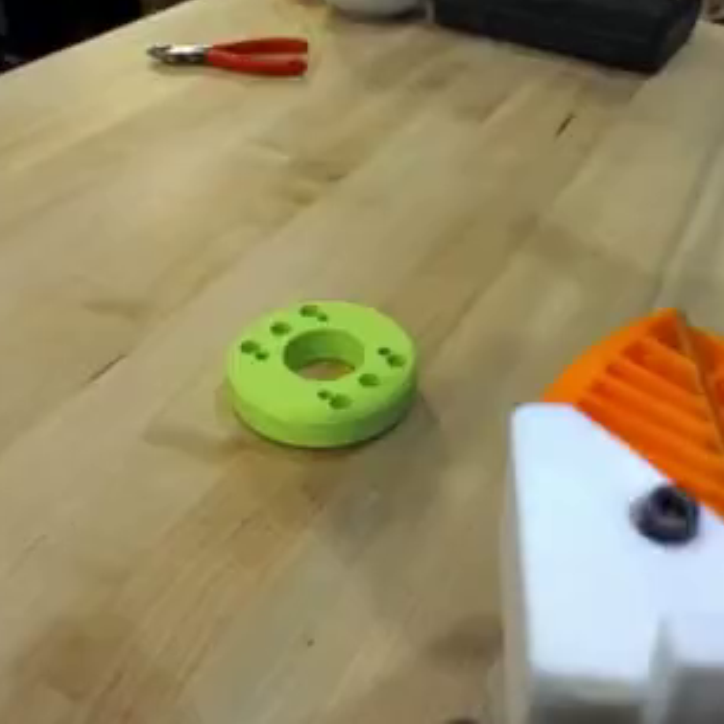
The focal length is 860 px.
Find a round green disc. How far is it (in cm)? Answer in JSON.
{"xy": [322, 356], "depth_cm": 41.9}
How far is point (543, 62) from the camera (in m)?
0.784
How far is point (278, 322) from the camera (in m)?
0.417
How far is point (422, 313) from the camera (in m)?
0.466
